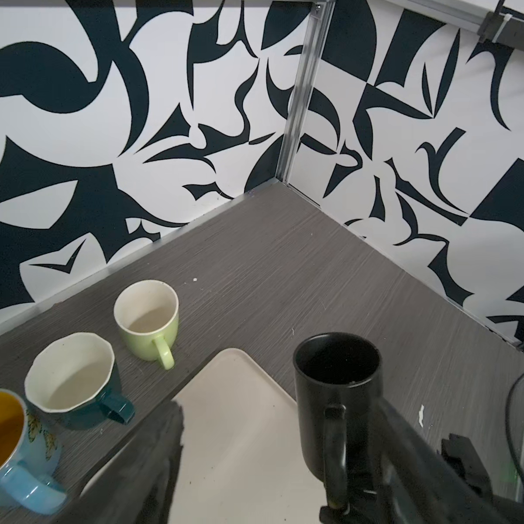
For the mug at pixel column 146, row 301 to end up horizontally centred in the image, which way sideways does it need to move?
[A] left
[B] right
[B] right
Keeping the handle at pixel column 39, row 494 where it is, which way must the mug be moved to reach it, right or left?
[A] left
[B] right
[A] left
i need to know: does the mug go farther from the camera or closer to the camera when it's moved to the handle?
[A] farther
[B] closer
[B] closer
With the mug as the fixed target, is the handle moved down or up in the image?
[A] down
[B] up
[B] up
